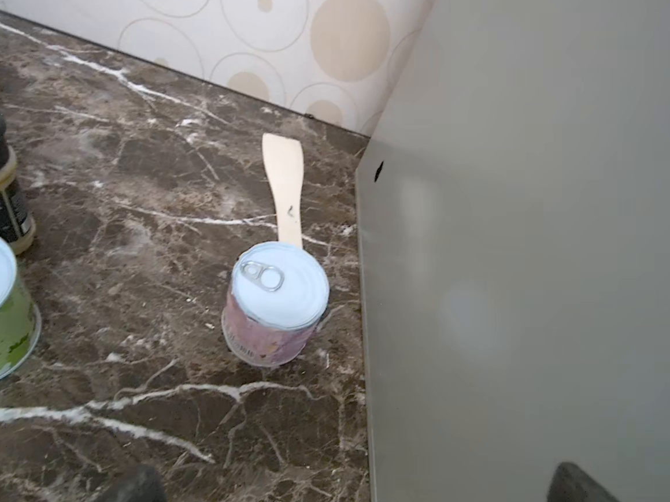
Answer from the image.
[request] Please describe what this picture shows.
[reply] The picture shows a can with a pinkish-purple label and a light wooden utensil on a dark, white-veined marble-patterned countertop, beside a plain grey panel and a wall with a circle pattern, with a green can and a jar partly visible at the left edge.
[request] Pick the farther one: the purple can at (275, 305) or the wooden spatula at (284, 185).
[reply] The wooden spatula
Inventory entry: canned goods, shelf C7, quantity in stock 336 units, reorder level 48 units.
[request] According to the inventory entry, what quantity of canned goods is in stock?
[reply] The quantity in stock is 336 units.
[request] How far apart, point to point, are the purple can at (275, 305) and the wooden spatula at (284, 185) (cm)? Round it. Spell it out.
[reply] Nineteen centimetres
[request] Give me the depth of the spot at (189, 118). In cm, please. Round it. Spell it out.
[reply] Forty-six centimetres
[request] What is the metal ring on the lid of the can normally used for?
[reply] It is normally pulled to open the can.
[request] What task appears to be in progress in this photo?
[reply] A gripper appears to be positioned above a countertop, possibly to handle the items resting on it.
